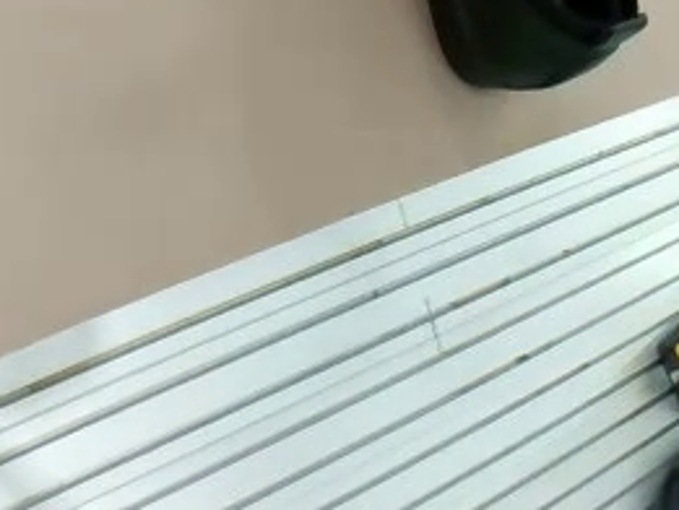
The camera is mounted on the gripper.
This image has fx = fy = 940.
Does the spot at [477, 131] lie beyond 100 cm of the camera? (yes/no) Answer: No.
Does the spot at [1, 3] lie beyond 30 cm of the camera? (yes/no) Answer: Yes.
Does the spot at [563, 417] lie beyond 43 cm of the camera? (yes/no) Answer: Yes.
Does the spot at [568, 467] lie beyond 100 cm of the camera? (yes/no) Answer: No.
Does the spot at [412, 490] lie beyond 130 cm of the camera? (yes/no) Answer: No.
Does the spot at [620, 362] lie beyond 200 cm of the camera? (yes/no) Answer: No.
